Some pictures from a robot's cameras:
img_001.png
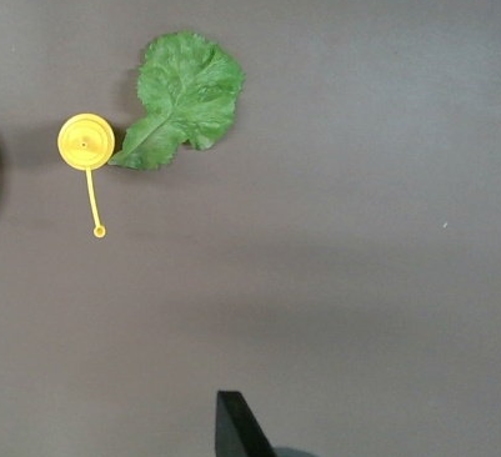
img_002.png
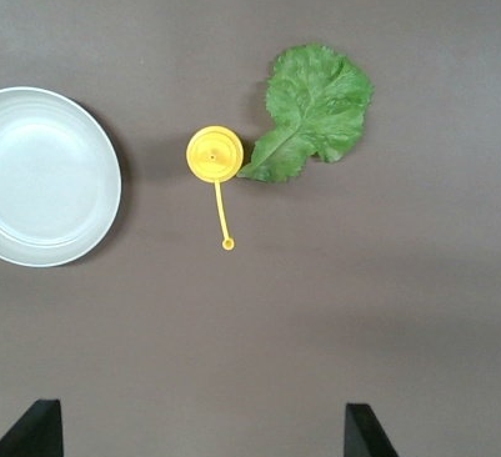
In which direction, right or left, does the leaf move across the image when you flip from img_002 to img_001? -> Left
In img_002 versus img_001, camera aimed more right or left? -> Left
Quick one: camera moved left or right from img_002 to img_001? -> Right
